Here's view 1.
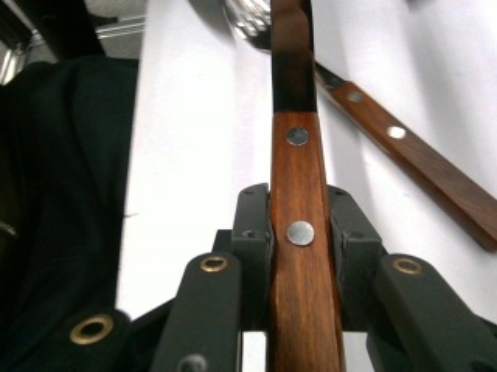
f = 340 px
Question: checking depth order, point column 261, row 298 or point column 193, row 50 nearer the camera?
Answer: point column 261, row 298

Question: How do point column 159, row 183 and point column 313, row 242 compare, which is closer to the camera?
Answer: point column 313, row 242

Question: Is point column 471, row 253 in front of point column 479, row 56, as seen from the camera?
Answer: yes

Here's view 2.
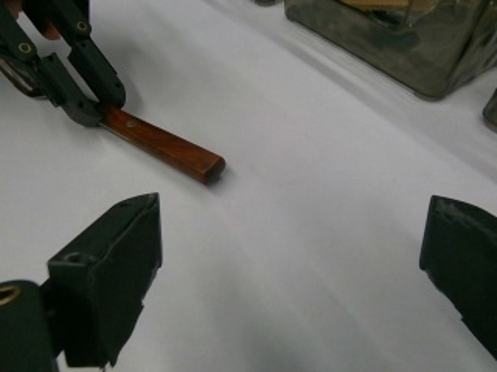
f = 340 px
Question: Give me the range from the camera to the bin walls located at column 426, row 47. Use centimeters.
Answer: 18.3

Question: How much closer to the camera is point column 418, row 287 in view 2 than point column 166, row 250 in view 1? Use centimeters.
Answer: 2.0

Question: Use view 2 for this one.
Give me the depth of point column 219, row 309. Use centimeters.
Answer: 13.3

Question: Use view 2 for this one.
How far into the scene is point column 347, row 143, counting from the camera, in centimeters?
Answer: 18.0

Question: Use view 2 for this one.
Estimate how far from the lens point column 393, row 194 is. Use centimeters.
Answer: 15.7

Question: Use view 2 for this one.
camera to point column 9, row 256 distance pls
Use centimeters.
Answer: 15.6

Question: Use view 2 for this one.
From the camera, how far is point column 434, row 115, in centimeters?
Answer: 18.8

